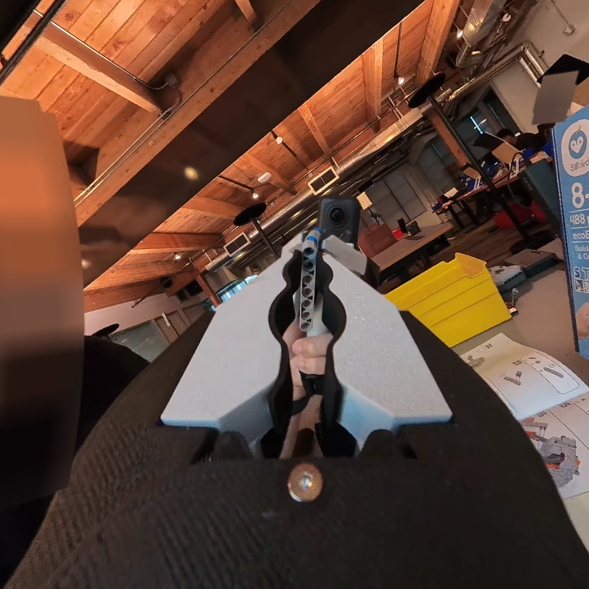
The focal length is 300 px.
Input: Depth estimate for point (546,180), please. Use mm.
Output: I'd estimate 538 mm.
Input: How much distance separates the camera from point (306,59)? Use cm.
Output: 258.9 cm from the camera.
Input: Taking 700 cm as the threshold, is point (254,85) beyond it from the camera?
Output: no
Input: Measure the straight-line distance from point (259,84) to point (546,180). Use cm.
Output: Looks like 297.6 cm.
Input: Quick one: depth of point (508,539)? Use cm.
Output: Around 4.5 cm.
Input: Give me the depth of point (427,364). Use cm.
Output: Roughly 7.6 cm.
